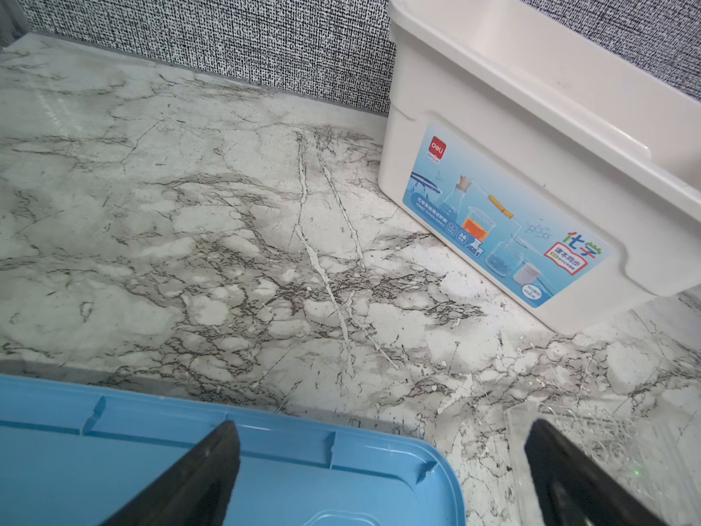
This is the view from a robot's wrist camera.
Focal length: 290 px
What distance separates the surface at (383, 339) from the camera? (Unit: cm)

26.0 centimeters

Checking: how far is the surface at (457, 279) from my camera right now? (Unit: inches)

12.2 inches

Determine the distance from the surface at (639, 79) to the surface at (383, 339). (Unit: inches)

14.7 inches

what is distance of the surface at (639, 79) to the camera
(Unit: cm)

28.6 centimeters

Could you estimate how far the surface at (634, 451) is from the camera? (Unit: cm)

23.5 centimeters

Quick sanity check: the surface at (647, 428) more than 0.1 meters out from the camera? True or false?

true

